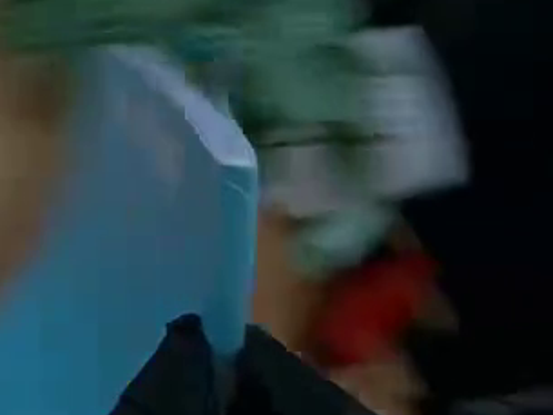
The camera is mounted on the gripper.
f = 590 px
pixel (x=291, y=67) z distance from camera = 12.7 in
pixel (x=19, y=231) z distance from camera = 10.8 in
pixel (x=194, y=15) z distance from camera = 12.1 in
pixel (x=272, y=17) z distance from camera = 12.8 in
pixel (x=24, y=256) z distance from camera = 10.7 in
pixel (x=187, y=20) z distance from camera = 12.0 in
depth reading for pixel (x=298, y=341) = 17.5 in
point-to-point distance pixel (x=19, y=231)–pixel (x=298, y=341) = 9.4 in
